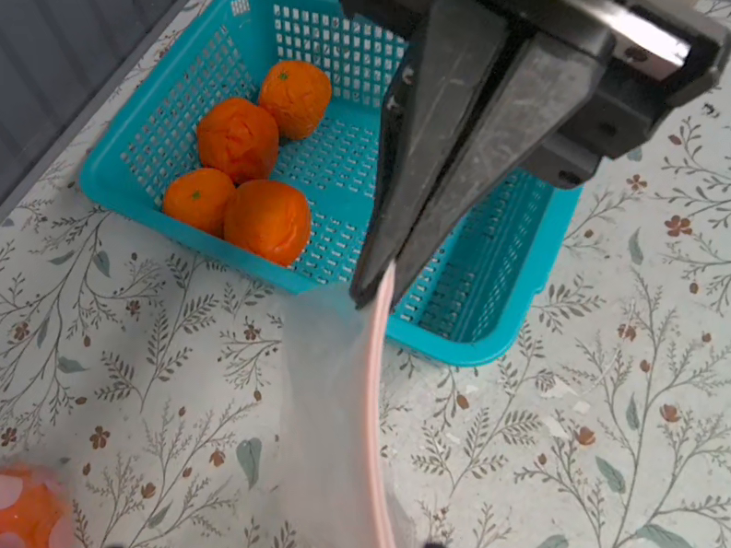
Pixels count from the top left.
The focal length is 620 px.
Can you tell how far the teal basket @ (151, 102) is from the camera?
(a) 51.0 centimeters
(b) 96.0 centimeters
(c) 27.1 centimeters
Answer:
a
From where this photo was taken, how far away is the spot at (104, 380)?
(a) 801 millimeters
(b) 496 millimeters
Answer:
b
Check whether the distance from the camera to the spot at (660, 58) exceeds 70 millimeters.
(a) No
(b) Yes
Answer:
b
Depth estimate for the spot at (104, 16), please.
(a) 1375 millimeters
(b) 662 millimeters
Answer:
b
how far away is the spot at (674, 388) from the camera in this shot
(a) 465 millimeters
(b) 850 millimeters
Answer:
a
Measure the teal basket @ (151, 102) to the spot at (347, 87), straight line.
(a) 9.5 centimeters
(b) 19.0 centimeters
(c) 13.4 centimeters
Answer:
b
